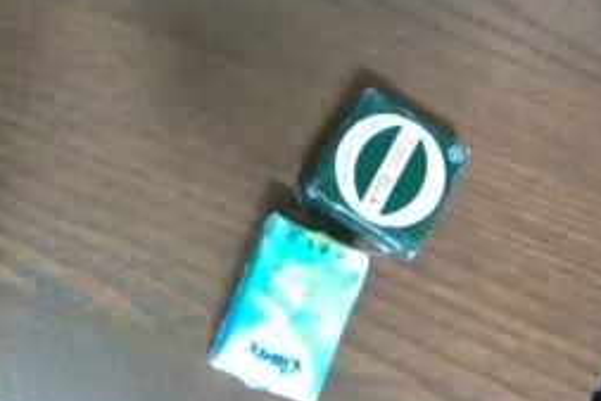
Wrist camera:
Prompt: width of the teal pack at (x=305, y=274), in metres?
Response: ~0.050 metres

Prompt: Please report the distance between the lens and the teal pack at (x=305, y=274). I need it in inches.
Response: ~14.0 inches

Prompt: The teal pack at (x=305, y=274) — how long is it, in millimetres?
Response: ~76 millimetres

